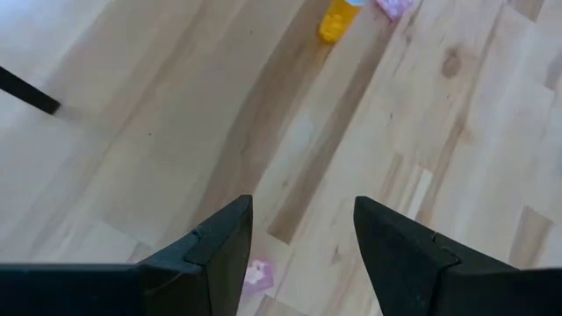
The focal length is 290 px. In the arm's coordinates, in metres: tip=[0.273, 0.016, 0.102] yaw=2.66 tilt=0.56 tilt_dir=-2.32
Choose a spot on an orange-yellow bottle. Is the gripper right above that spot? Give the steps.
Orange-yellow bottle: at (336, 18)
Where the gripper would land: (271, 213)
Error right in the image ≈ 0.049 m
Error up in the image ≈ 0.157 m
Image right, in the arm's axes = (cos(yaw), sin(yaw)) = (cos(2.66), sin(2.66)) = (-0.886, 0.463)
Image up, in the arm's axes = (-sin(yaw), cos(yaw)) = (-0.463, -0.886)
Move = error right × image right + error up × image up = 0.049 × (-0.886, 0.463) + 0.157 × (-0.463, -0.886) = (-0.116, -0.116) m
Goal = tip + move = (0.273, 0.016) + (-0.116, -0.116) = (0.157, -0.100) m
Distance to move = √((-0.116)² + (-0.116)²) = 0.164 m
Lined up (within 0.02 m)? 0.164 ≥ 0.02, so no
